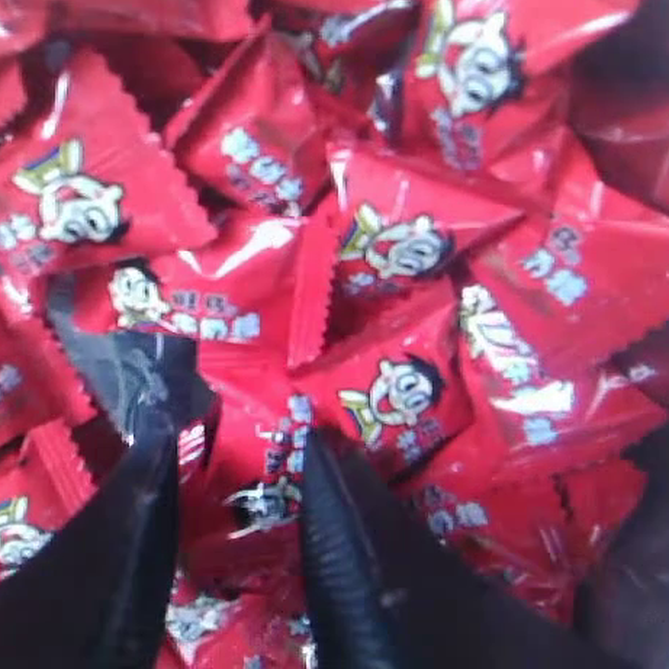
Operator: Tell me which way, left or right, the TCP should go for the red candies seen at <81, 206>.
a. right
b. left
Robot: b. left
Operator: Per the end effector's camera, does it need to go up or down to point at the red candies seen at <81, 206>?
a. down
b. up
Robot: b. up
